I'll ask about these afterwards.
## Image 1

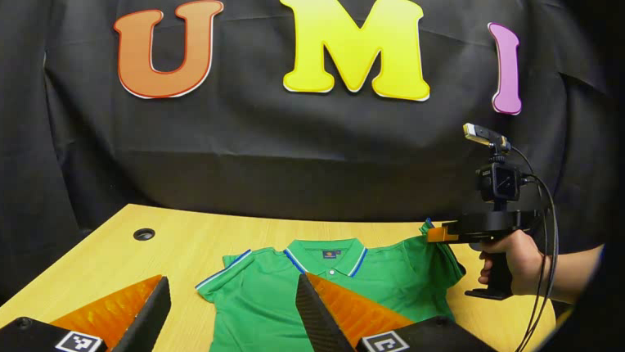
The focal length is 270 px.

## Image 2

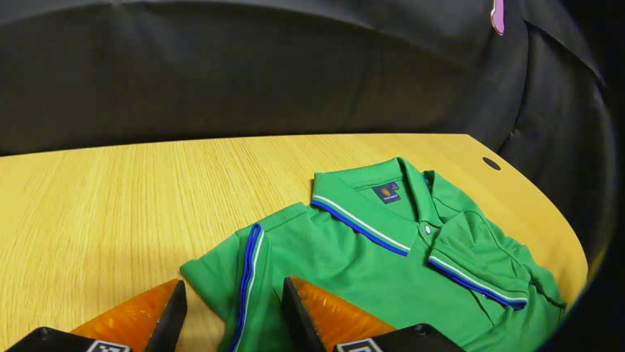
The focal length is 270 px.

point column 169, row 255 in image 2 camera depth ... 142 millimeters
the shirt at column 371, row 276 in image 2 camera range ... 176 millimeters
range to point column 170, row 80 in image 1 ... 516 millimeters
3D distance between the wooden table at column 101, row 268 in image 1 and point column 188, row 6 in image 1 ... 707 millimeters
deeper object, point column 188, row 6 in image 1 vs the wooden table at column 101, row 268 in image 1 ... point column 188, row 6 in image 1
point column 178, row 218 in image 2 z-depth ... 172 millimeters
